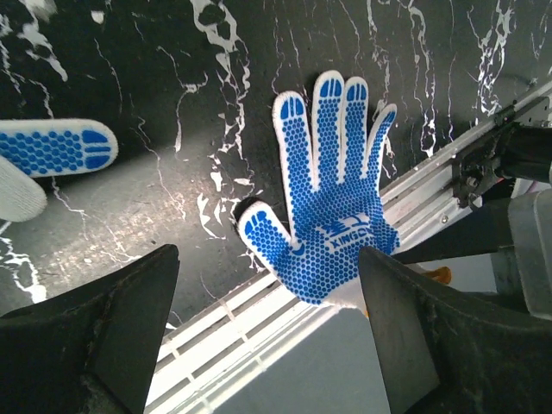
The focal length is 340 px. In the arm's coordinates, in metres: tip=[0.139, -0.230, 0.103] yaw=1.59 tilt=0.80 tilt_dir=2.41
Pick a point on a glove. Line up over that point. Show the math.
Glove: at (330, 178)
Going straight down, the gripper lands at: (187, 201)
Offset right in the image: about 0.117 m
Offset up in the image: about 0.002 m
Image right, in the arm's axes = (cos(yaw), sin(yaw)) = (cos(1.59), sin(1.59)) = (-0.019, 1.000)
Image up, in the arm's axes = (-sin(yaw), cos(yaw)) = (-1.000, -0.019)
Move = offset right * image right + offset up * image up = 0.117 * (-0.019, 1.000) + 0.002 * (-1.000, -0.019) = (-0.004, 0.117) m
Goal = tip + move = (0.139, -0.230) + (-0.004, 0.117) = (0.135, -0.113) m
Distance to move = sqrt((-0.004)^2 + 0.117^2) = 0.117 m
Lined up to begin with (within 0.02 m)? 0.117 >= 0.02, so no
